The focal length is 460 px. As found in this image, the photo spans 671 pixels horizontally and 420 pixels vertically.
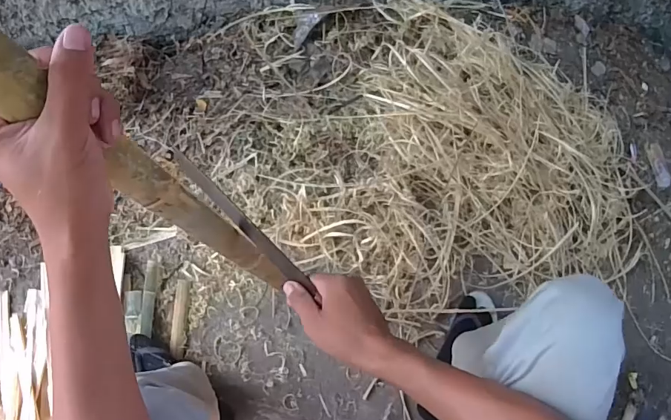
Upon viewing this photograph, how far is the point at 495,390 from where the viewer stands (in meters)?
0.381

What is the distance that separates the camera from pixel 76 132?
20.1cm

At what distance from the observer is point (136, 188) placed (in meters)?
0.314

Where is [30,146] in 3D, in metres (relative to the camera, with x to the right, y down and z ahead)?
(-0.153, -0.036, 0.195)

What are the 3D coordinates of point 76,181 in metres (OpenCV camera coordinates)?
(-0.133, -0.017, 0.210)

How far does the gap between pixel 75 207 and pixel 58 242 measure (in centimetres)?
2.4

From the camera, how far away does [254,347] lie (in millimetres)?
792

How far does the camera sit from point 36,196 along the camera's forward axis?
20.4 centimetres

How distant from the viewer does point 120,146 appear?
273mm

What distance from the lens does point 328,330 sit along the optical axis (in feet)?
1.434

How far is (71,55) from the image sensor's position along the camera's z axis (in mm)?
190

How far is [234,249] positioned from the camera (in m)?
0.504

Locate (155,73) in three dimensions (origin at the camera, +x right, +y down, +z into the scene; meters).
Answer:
(-0.393, -0.320, 0.957)
